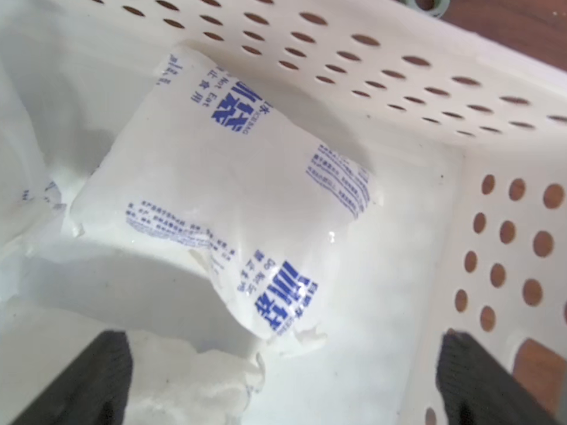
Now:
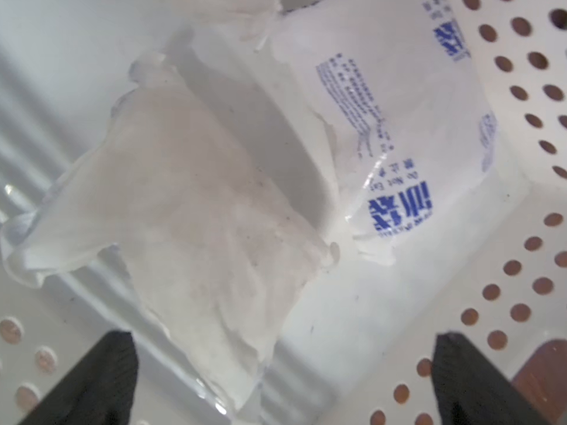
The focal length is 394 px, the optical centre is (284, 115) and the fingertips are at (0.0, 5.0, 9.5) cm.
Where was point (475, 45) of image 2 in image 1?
[290, 76]
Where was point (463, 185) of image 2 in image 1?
[331, 238]
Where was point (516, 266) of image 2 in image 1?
[473, 257]
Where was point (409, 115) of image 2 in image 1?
[232, 211]
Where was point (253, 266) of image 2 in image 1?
out of view
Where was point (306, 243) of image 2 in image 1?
[202, 389]
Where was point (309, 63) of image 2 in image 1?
[120, 222]
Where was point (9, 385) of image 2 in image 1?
out of view
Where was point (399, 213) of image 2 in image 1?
[279, 305]
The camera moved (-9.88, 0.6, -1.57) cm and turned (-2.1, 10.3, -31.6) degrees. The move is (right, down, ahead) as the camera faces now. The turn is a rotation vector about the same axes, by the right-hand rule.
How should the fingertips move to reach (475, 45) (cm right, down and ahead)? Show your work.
Same point in image 1: (290, 76)
Lens distortion: small
With the camera's turn undone = (290, 76) rotated by (2.1, -10.3, 31.6) degrees = (246, 51)
Shift in x = 246 - 475 = -229 px
Pixels from centre = 246 - 284 = -38 px
Depth = (focal length * move right - pixels from centre * move ahead) / shift = (394 * (-9.88) - (-38) * (-1.57)) / (-229) = (-3892.72 - 59.66) / (-229) = -3952.38 / (-229) = 17.3 cm
Right of the camera ≈ 8.4 cm
Down from the camera ≈ -2.9 cm
Offset = (right, down, depth) - fingertips = (8.4, -2.9, 17.3) - (0.0, 5.0, 9.5) = (8.4, -7.9, 7.8) cm
Would the fingertips close on that exact spot? no
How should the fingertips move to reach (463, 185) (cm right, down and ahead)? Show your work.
Same point in image 1: (331, 238)
Lens distortion: small
With the camera's turn undone = (331, 238) rotated by (2.1, -10.3, 31.6) degrees = (196, 211)
Shift in x = 196 - 463 = -267 px
Pixels from centre = 196 - 284 = -88 px
Depth = (focal length * move right - pixels from centre * move ahead) / shift = (394 * (-9.88) - (-88) * (-1.57)) / (-267) = (-3892.72 - 138.16) / (-267) = -4030.88 / (-267) = 15.1 cm
Right of the camera ≈ 6.9 cm
Down from the camera ≈ 2.5 cm
Offset = (right, down, depth) - fingertips = (6.9, 2.5, 15.1) - (0.0, 5.0, 9.5) = (6.9, -2.5, 5.6) cm
Would the fingertips close on that exact spot? no
